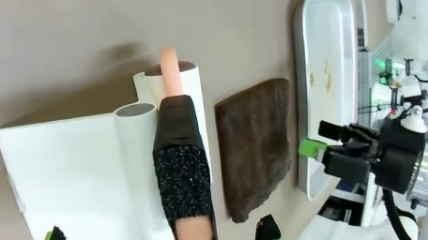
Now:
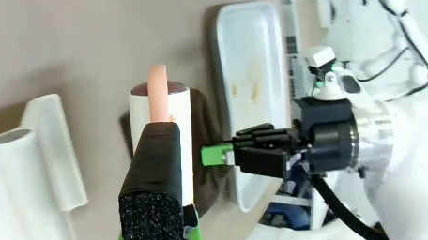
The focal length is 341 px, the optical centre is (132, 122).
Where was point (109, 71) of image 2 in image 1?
[204, 52]
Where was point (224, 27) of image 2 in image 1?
[307, 17]
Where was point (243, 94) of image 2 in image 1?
[319, 83]
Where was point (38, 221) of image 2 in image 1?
[149, 192]
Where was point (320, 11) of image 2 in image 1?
[388, 6]
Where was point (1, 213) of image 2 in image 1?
[110, 182]
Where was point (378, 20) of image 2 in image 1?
out of view
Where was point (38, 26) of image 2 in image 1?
[144, 4]
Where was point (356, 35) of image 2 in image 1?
[421, 33]
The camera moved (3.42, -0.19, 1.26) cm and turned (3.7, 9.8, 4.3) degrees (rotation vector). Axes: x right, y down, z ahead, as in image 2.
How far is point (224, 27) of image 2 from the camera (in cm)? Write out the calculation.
Match in image 1: (307, 17)
Lens distortion: too large to triangulate
Depth by eye: about 53.8 cm
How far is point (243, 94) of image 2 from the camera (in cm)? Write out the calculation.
Match in image 1: (319, 83)
Lens distortion: too large to triangulate
Depth by eye: about 60.3 cm
